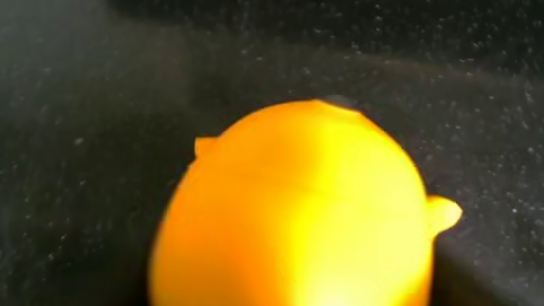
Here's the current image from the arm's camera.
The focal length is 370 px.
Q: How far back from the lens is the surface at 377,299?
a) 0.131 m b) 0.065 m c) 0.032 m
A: b
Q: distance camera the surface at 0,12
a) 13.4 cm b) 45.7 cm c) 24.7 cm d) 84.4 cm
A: c
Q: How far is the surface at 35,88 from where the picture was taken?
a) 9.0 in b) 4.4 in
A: a
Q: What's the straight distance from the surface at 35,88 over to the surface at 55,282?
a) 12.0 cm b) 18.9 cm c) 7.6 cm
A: a
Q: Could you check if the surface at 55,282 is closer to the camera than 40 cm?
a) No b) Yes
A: b
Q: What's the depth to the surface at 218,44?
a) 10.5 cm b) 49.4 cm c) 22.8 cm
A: c
